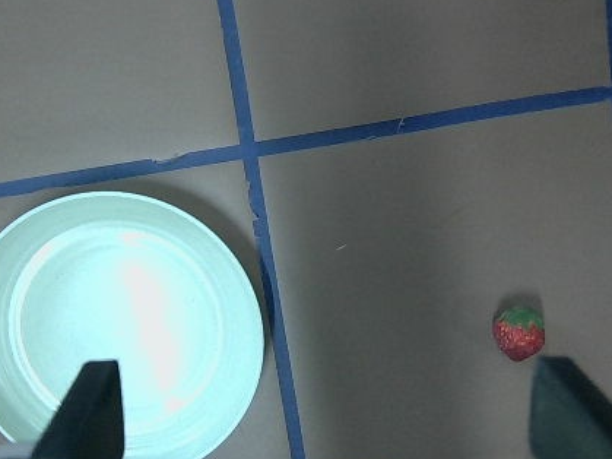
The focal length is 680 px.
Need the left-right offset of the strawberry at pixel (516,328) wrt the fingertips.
right 13.6 centimetres

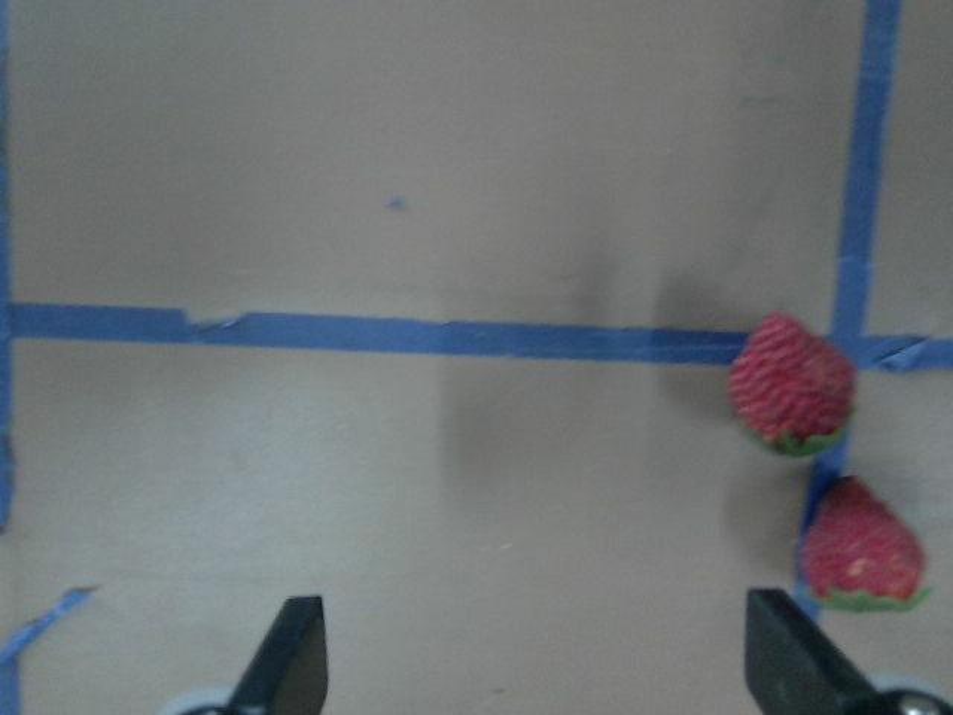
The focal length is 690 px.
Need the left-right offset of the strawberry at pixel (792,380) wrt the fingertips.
right 6.7 centimetres

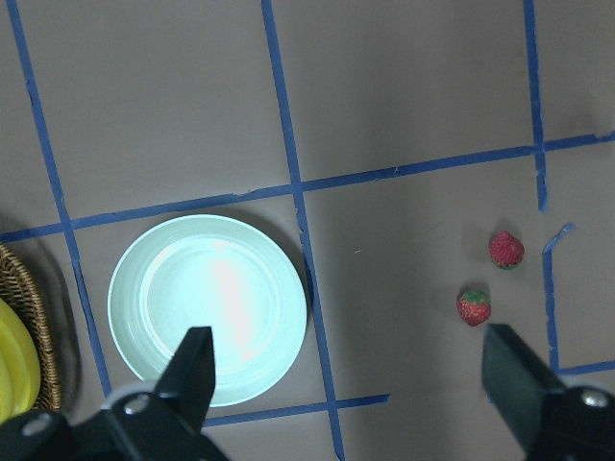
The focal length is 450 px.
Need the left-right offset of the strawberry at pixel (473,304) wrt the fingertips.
right 13.6 centimetres

